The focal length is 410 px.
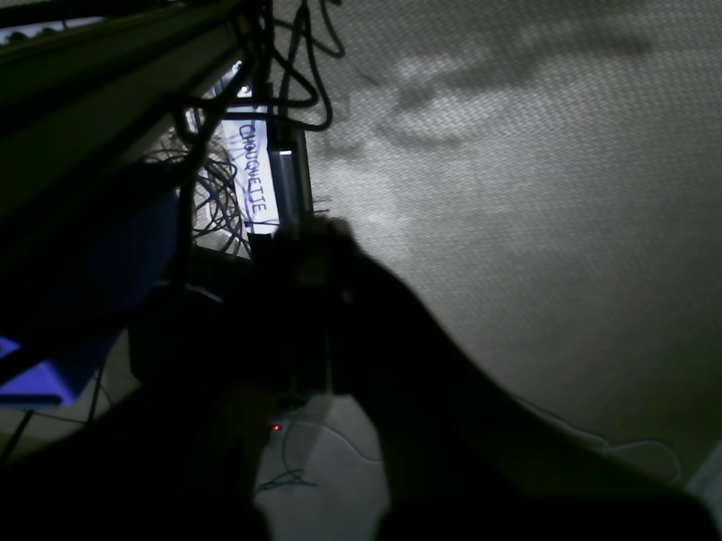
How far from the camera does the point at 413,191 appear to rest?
0.744m

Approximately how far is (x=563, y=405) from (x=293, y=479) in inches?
29.02

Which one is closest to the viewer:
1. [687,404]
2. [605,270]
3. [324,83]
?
[324,83]

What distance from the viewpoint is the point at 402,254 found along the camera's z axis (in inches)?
32.11

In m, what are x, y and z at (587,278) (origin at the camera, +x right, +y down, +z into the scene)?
(0.441, 0.016, 0.859)

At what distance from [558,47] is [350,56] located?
0.993 feet

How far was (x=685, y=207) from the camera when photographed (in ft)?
2.543

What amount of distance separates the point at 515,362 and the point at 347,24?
785 millimetres

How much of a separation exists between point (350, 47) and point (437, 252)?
39.5 centimetres

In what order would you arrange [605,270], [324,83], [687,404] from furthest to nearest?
[687,404] → [605,270] → [324,83]

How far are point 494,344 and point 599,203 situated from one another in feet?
1.183

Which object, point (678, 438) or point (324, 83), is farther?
point (678, 438)

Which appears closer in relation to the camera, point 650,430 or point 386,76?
point 386,76

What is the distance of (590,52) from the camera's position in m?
0.636

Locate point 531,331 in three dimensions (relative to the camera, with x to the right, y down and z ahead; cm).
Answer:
(36.5, 13.3, 93.5)

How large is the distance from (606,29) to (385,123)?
0.331 m

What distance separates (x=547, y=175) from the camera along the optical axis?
2.421 feet

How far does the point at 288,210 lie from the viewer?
2.202 feet

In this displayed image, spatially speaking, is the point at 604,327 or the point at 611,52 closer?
the point at 611,52

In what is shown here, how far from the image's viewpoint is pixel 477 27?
1.997ft

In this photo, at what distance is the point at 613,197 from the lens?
0.762 meters

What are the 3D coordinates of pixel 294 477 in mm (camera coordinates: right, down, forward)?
(-191, 585, 1145)

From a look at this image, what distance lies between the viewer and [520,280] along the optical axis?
85.8 centimetres
